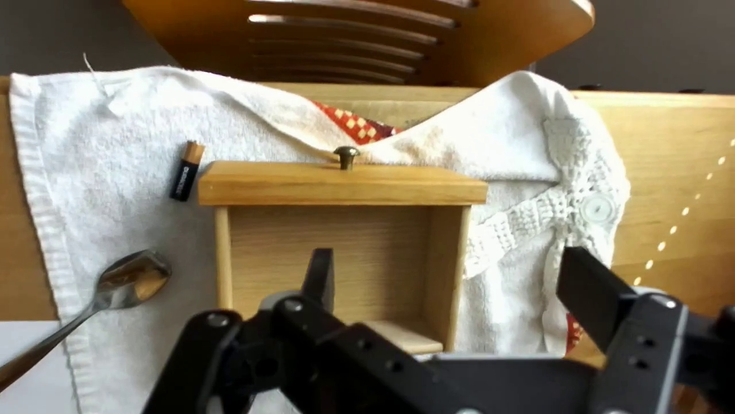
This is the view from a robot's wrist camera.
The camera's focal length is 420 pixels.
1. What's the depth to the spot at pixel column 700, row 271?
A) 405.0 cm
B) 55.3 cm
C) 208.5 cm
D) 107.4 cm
B
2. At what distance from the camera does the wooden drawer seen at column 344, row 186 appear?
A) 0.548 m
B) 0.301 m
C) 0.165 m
B
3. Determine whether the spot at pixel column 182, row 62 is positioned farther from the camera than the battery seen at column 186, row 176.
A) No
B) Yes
B
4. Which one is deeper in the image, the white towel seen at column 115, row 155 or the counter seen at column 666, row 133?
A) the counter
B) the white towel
A
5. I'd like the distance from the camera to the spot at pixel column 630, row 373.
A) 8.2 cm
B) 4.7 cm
A
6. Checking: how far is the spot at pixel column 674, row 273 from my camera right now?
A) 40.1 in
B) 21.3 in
B
